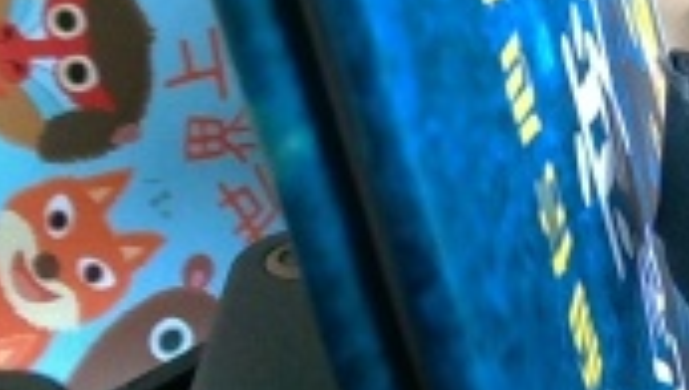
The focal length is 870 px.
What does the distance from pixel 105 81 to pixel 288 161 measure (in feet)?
0.476

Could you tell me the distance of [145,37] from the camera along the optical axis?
0.636ft

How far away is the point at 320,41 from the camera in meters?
0.051

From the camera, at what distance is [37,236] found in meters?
0.183

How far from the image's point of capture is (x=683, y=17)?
0.356 meters

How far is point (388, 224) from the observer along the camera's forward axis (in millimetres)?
53

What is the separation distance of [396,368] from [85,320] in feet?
0.473

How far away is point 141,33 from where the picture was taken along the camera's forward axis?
19.3 centimetres

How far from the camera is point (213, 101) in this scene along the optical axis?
0.204 m

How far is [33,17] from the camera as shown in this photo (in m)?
0.181

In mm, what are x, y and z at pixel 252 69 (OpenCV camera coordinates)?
(-5, -8, 52)

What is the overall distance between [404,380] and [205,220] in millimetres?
151

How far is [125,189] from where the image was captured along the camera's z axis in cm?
19.3

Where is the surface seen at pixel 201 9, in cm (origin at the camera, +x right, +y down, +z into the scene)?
(-3.2, -4.2, 20.1)

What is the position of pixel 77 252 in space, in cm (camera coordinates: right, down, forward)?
(-5.3, 1.1, 18.8)
